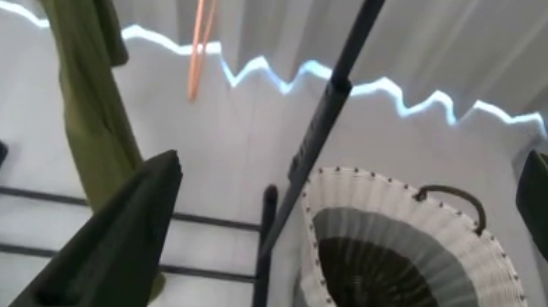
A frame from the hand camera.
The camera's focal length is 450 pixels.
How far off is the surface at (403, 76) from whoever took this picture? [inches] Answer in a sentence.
The range from the camera to the surface at (403, 76) is 59.6 inches.
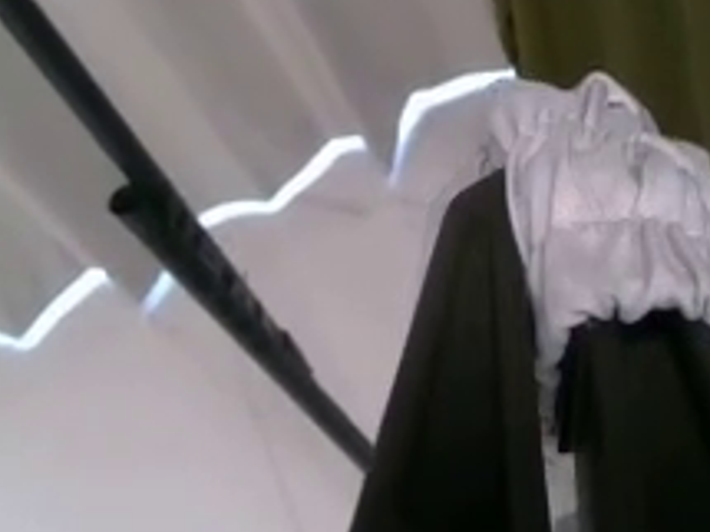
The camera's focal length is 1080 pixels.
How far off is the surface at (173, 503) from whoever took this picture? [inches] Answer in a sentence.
The range from the camera to the surface at (173, 503) is 57.5 inches.
